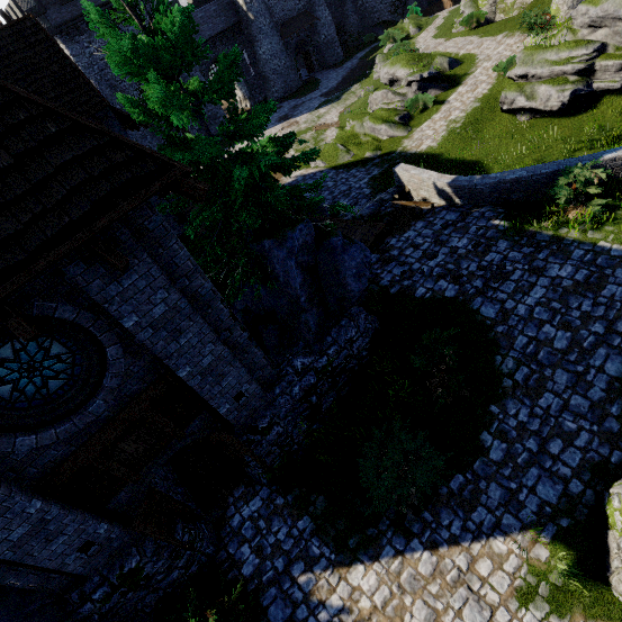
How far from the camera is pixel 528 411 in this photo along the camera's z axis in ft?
26.5

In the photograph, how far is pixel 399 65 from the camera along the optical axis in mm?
24648

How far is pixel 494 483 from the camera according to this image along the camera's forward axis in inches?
310

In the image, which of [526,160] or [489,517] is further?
[526,160]

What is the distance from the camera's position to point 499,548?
7.40m

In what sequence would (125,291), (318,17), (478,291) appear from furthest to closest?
(318,17)
(478,291)
(125,291)

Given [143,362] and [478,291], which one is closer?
[143,362]

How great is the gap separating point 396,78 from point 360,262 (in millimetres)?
23493

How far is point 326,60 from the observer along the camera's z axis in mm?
47374

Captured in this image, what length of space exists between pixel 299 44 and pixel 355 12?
32.9ft

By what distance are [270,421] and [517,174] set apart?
10233mm

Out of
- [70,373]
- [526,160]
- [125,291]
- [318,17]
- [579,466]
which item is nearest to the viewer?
[125,291]

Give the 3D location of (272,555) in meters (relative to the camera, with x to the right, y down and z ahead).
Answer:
(-0.89, 5.62, 8.35)

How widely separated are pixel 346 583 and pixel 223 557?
299 centimetres

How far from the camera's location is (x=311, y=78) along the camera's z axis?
46880 mm

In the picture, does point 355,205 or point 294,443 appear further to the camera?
point 355,205

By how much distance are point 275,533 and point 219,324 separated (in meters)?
5.33

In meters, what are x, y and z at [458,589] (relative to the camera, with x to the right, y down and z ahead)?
(2.95, 5.59, 7.24)

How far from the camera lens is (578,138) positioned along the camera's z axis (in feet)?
50.2

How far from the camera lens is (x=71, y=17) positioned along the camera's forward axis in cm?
3067

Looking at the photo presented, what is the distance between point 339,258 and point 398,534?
6356mm

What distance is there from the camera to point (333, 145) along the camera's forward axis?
876 inches

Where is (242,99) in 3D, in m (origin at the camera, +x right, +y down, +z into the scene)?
(-9.31, -28.64, 48.56)
